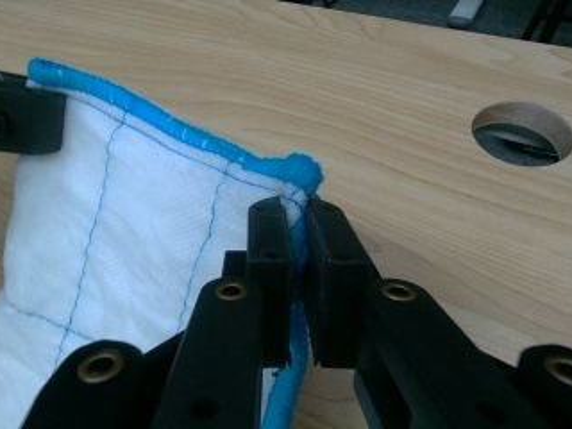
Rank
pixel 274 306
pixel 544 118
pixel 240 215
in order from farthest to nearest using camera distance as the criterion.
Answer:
pixel 544 118 → pixel 240 215 → pixel 274 306

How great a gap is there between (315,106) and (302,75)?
3.3 centimetres

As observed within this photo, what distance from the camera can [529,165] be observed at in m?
0.218

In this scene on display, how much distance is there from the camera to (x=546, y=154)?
0.754 ft

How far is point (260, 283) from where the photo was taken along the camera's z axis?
0.242 feet

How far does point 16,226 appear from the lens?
0.441ft

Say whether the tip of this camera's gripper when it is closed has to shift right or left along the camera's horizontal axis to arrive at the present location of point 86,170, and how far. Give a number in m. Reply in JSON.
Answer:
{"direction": "left", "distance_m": 0.065}

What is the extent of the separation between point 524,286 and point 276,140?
0.484ft

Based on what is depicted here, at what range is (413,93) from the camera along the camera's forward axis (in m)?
0.251

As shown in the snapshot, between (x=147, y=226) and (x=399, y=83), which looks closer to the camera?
(x=147, y=226)

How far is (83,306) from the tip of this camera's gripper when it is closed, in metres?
0.075

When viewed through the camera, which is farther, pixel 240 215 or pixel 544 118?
pixel 544 118

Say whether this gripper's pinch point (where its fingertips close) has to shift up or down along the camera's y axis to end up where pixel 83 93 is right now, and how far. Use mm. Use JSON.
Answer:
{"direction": "up", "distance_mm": 45}

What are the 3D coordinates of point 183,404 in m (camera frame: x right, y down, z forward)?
(-0.013, 0.024, 0.047)

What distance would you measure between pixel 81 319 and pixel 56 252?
0.081 feet

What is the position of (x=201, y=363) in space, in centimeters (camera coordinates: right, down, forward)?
(-1.2, 2.1, 5.3)

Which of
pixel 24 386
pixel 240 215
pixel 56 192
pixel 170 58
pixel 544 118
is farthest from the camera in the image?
pixel 170 58

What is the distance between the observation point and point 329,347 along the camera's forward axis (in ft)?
0.256

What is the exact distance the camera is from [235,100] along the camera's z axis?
26.3 centimetres

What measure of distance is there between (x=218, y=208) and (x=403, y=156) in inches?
5.82

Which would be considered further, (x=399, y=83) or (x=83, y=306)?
(x=399, y=83)

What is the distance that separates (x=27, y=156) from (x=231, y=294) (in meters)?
0.110

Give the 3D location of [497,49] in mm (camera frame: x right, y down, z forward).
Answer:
(140, -110, 268)

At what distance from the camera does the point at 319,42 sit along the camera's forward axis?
29.1 centimetres

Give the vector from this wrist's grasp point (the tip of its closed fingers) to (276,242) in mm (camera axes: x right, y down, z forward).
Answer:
(-1, -1, -32)

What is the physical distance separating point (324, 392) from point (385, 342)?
0.107 meters

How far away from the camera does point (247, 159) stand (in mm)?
102
